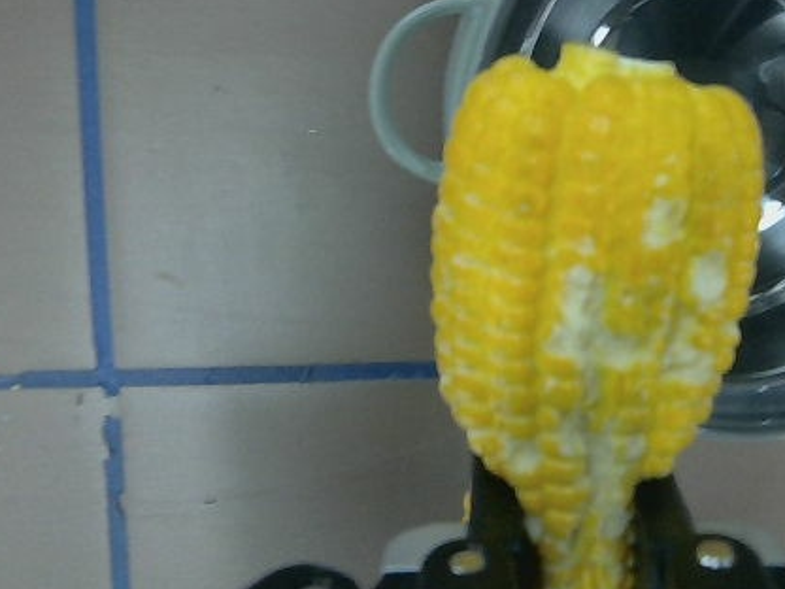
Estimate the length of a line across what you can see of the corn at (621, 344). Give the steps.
Physical size ≈ 4.5 cm
Endpoints: (433, 310), (730, 365)
Size in the image = √((730 − 433)² + (365 − 310)²) = 302 px
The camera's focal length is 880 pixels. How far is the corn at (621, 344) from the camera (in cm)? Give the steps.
Distance = focal length × physical size / size in the image = 880 × 4.5 / 302 = 13.1 cm
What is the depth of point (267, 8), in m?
0.436
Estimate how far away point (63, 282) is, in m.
0.454
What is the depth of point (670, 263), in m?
0.123
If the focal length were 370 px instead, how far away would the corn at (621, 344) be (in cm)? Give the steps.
Distance = focal length × physical size / size in the image = 370 × 4.5 / 302 = 5.5 cm
